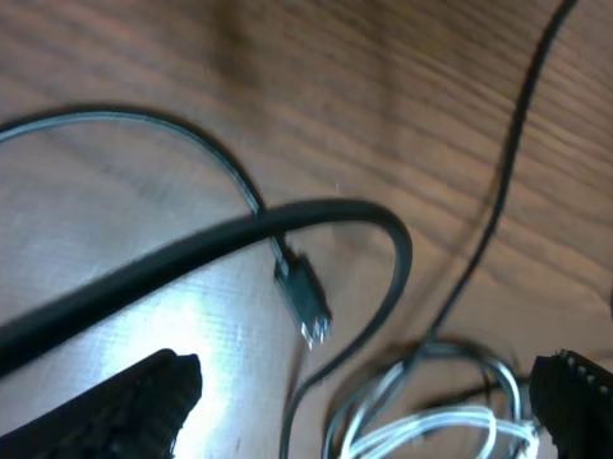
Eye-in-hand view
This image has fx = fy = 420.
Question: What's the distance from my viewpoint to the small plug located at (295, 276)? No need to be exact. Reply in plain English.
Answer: Depth: 19 centimetres.

